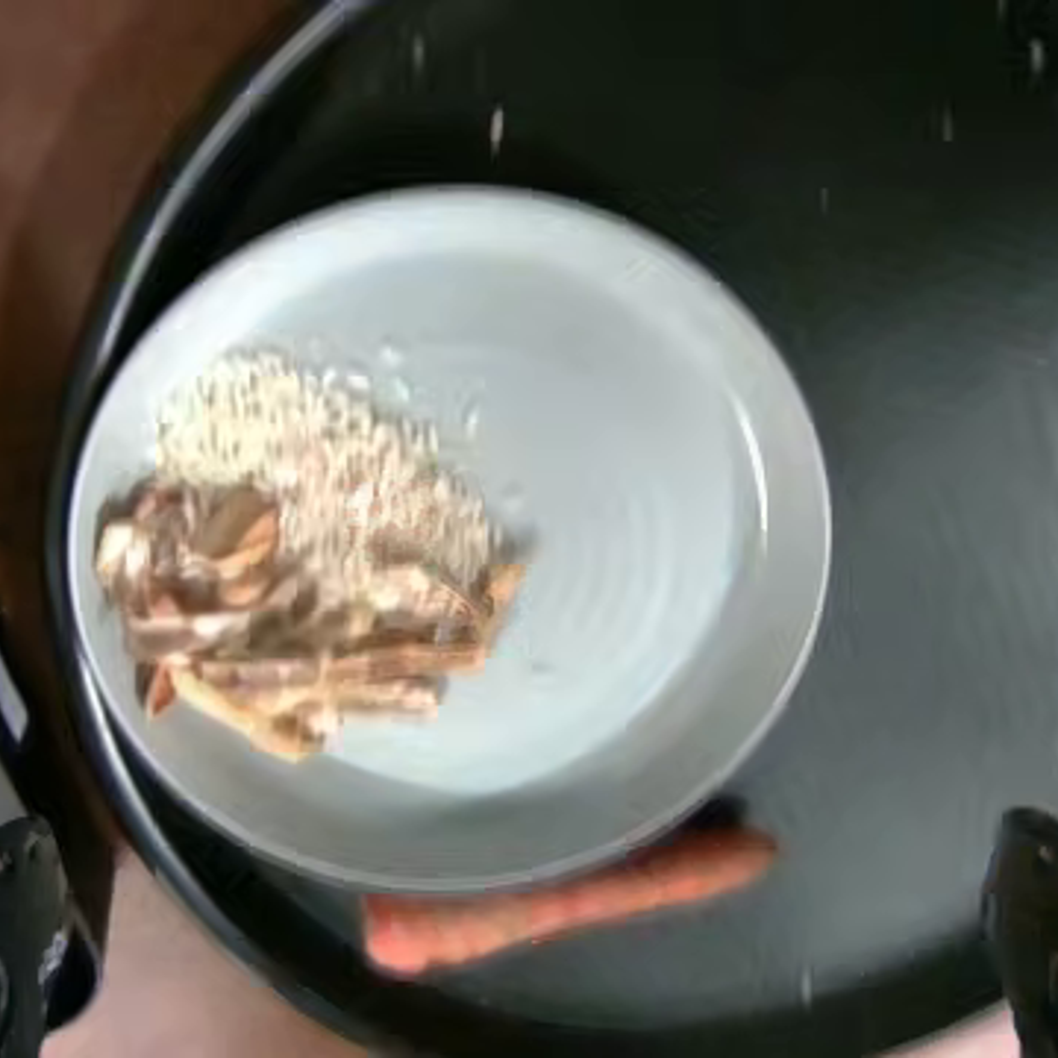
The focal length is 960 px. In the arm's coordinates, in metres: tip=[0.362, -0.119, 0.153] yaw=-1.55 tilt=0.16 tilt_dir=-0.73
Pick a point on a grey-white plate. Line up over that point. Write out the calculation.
Grey-white plate: pixel (521, 321)
Going straight down, the gripper lands at: (468, 460)
Error right in the image: about 0.014 m
Error up in the image: about 0.035 m
Image right, in the arm's axes = (cos(yaw), sin(yaw)) = (cos(-1.55), sin(-1.55)) = (0.021, -1.000)
Image up, in the arm's axes = (-sin(yaw), cos(yaw)) = (1.000, 0.021)
Move = error right * image right + error up * image up = 0.014 * (0.021, -1.000) + 0.035 * (1.000, 0.021) = (0.035, -0.013) m
Goal = tip + move = (0.362, -0.119) + (0.035, -0.013) = (0.397, -0.132) m
Length of the move = sqrt(0.035^2 + (-0.013)^2) = 0.037 m
Lined up before moving (within 0.02 m)? 0.037 >= 0.02, so no
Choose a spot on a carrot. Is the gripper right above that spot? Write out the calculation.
Carrot: pixel (424, 930)
Going straight down, the gripper lands at: (468, 460)
Error right in the image: about -0.015 m
Error up in the image: about -0.135 m
Image right, in the arm's axes = (cos(yaw), sin(yaw)) = (cos(-1.55), sin(-1.55)) = (0.021, -1.000)
Image up, in the arm's axes = (-sin(yaw), cos(yaw)) = (1.000, 0.021)
Move = error right * image right + error up * image up = -0.015 * (0.021, -1.000) + (-0.135) * (1.000, 0.021) = (-0.135, 0.012) m
Goal = tip + move = (0.362, -0.119) + (-0.135, 0.012) = (0.227, -0.107) m
Length of the move = sqrt((-0.135)^2 + 0.012^2) = 0.136 m
Lined up (within 0.02 m)? 0.136 >= 0.02, so no
